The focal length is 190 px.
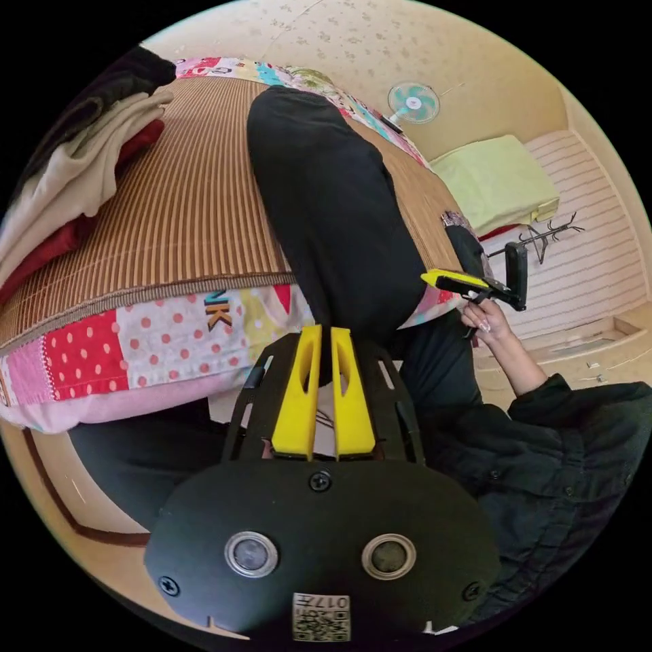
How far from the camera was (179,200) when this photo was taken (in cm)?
14.2

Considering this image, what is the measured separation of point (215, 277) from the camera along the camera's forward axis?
0.517ft

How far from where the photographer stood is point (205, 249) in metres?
0.15

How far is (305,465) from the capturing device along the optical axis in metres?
0.05

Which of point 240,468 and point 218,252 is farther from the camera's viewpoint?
point 218,252

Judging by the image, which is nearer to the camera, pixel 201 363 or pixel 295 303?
pixel 201 363

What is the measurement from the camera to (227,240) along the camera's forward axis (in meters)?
0.17

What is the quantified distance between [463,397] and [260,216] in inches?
20.63

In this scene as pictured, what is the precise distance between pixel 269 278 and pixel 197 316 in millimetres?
81

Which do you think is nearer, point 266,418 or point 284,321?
point 266,418

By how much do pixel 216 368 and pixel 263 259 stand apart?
0.12 meters

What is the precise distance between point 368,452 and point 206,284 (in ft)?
0.58

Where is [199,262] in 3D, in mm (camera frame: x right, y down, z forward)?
(-122, -67, 150)

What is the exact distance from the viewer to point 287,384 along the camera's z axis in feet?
0.27

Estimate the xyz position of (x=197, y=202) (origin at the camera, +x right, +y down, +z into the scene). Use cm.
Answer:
(-14.7, -14.7, 15.5)

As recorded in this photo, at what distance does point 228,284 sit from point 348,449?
0.563 ft

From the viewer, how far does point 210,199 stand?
0.16 metres

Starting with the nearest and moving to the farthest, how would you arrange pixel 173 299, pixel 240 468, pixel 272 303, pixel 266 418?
1. pixel 240 468
2. pixel 266 418
3. pixel 173 299
4. pixel 272 303

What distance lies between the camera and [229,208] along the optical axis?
0.577 feet

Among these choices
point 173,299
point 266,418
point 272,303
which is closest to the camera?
point 266,418

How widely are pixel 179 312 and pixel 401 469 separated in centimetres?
19.0

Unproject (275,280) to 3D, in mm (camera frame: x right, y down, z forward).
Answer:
(-57, -56, 196)

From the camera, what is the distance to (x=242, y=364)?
0.592 feet
